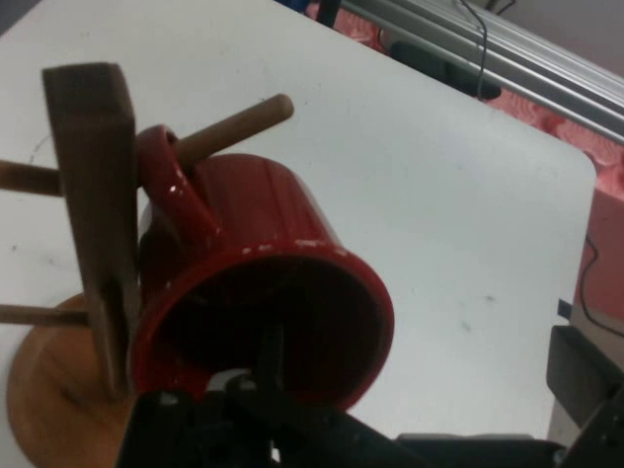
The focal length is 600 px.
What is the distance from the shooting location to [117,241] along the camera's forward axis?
0.755ft

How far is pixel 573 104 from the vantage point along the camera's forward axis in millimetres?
873

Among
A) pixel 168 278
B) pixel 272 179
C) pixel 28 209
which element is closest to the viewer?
pixel 168 278

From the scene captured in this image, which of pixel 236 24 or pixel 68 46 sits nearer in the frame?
pixel 68 46

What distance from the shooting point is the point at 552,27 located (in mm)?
911

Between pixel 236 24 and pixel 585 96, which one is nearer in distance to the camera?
pixel 236 24

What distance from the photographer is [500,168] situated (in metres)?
0.64

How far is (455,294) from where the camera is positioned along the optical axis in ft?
1.80

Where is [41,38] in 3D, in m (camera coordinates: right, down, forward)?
(-0.264, -0.192, 0.591)

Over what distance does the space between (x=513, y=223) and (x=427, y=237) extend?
0.10 metres

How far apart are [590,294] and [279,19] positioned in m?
0.91

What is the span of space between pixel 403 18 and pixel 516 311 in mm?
493

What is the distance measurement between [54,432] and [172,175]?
28.4 cm

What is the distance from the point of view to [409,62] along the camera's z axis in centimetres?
97.4

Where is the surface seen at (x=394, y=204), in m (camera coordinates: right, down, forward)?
(0.081, -0.029, 0.587)

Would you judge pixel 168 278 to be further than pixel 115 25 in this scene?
No

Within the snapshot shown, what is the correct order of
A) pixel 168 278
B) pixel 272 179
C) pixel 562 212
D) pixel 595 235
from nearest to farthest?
pixel 168 278
pixel 272 179
pixel 562 212
pixel 595 235

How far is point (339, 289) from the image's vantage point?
0.28 meters

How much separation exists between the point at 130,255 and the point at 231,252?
0.07 metres

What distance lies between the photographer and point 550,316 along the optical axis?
56.1 cm

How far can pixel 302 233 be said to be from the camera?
21.2cm

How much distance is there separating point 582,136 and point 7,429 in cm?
96.2

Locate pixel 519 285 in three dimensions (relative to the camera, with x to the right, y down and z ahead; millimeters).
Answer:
(198, 49, 571)
